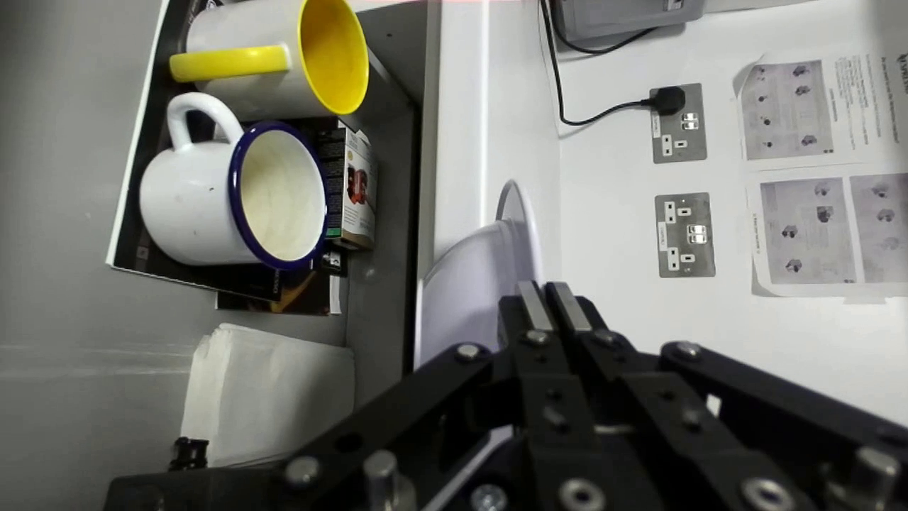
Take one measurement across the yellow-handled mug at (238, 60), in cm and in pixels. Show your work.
Physical size ≈ 13.4 cm
Opposite edges: (169, 64), (367, 54)
Size in pixels = √((367 - 169)² + (64 - 54)²) = 198 px
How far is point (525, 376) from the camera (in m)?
0.100
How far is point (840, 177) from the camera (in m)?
0.773
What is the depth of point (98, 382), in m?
0.271
